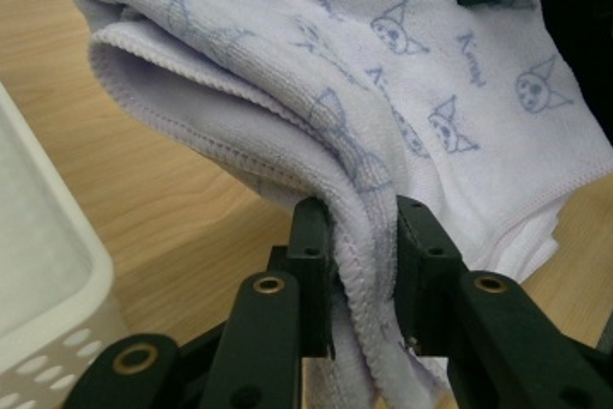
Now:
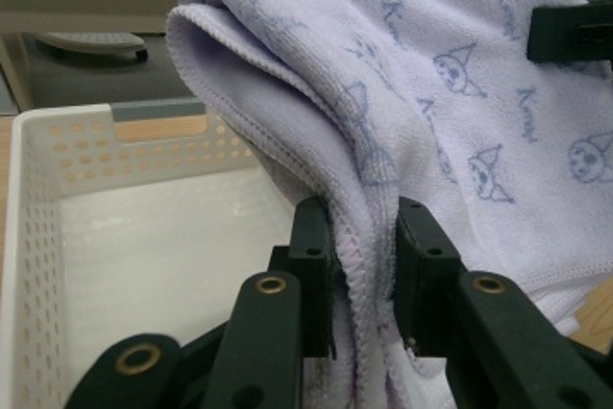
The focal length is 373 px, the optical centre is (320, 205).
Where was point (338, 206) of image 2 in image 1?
moved
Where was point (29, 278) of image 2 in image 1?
out of view
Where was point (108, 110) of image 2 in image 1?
out of view
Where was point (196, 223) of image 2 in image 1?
out of view
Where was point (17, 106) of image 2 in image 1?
out of view
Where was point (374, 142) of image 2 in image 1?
moved
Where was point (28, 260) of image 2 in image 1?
out of view
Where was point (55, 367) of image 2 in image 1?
out of view
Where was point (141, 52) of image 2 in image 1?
out of view
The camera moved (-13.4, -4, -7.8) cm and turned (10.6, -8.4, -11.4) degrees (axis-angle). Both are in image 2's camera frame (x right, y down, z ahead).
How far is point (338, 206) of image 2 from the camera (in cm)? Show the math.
In image 1: it moved, so can't triangulate
Depth: about 9.2 cm
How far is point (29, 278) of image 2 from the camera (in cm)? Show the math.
In image 1: out of view, so can't triangulate
Depth: about 20.6 cm
